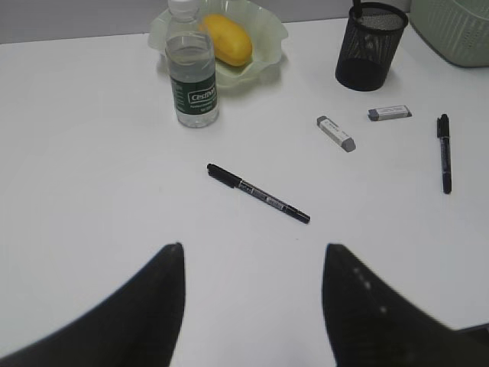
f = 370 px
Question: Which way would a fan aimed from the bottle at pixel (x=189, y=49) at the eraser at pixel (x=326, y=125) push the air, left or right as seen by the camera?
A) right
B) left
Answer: A

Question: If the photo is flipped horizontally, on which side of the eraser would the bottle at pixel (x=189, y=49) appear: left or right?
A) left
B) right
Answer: B

